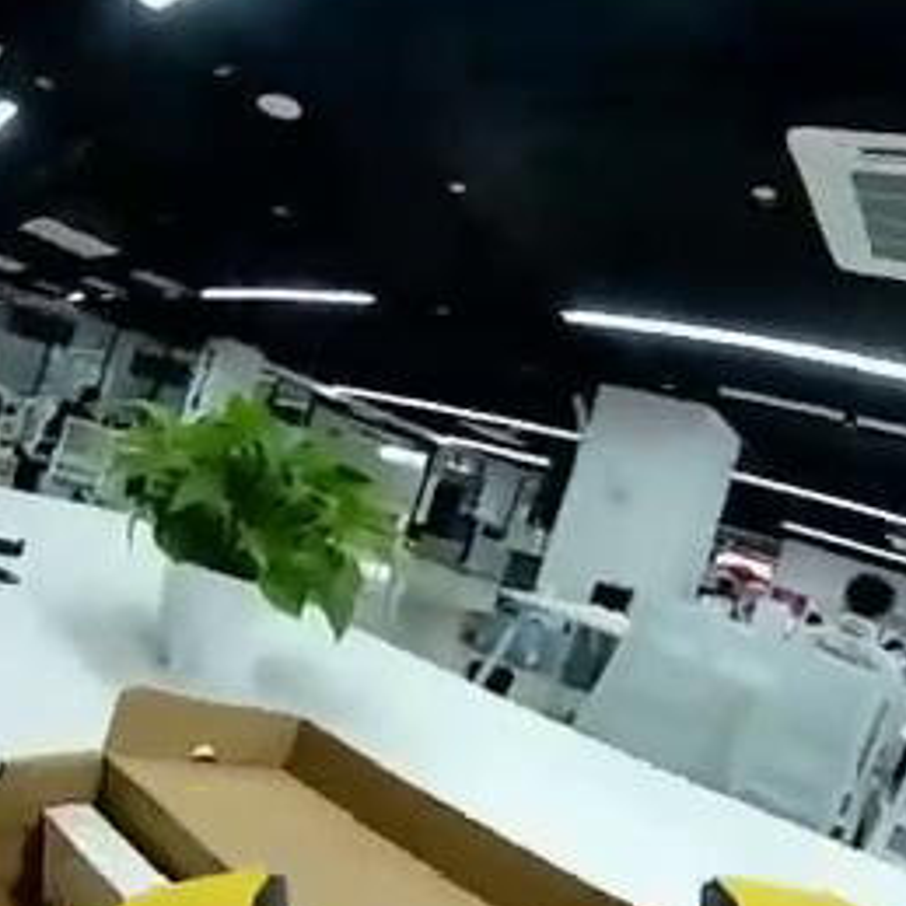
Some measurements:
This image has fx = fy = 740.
Which way does the green plant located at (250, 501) travel if it's shoved inward, toward the photo's middle, right or left?
right
Would the centre of the photo get closer to the green plant if the green plant were nudged slightly rightward?
yes
